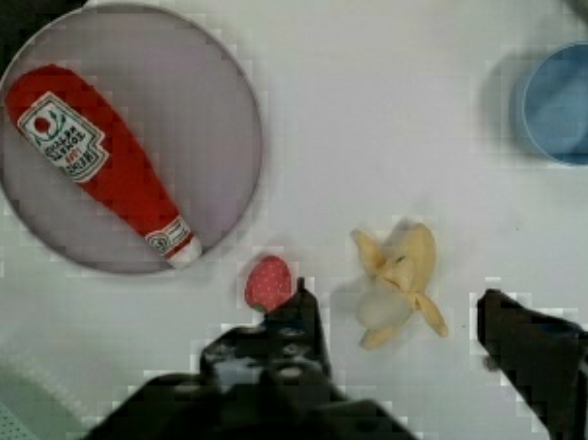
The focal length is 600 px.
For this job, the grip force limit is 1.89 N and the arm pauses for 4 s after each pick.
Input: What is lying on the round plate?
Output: A red ketchup bottle is lying on the round plate.
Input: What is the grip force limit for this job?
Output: 1.89 N
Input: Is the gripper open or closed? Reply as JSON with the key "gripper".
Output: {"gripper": "open"}
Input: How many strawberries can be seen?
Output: There is one strawberry.
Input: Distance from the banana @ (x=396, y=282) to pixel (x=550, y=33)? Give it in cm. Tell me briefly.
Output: Around 28.1 centimetres, point to point.
